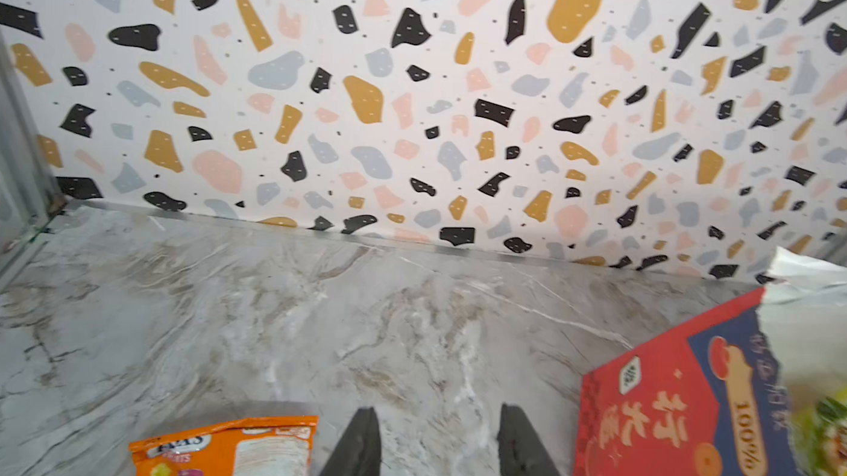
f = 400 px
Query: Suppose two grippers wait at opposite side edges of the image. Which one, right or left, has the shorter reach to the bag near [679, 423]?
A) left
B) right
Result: B
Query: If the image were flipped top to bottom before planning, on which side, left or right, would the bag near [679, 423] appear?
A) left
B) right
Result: B
